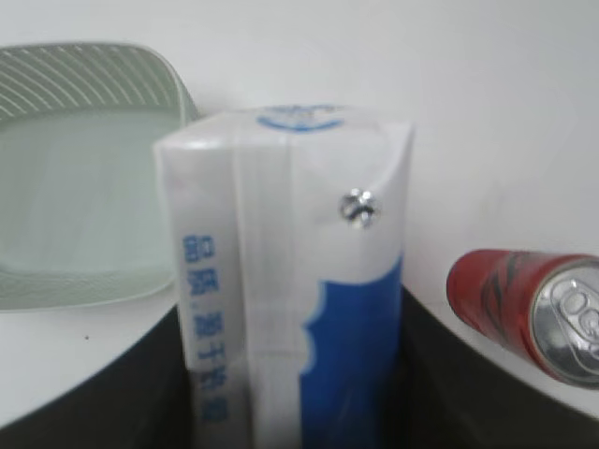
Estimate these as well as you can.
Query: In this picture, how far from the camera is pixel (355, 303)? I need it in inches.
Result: about 2.7 in
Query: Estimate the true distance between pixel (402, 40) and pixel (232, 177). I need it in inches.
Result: about 11.8 in
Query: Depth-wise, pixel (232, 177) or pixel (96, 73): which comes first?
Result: pixel (232, 177)
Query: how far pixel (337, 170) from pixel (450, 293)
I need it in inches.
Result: about 10.9 in
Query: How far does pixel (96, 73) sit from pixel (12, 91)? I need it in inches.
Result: about 2.4 in
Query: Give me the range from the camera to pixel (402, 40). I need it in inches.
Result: about 13.0 in
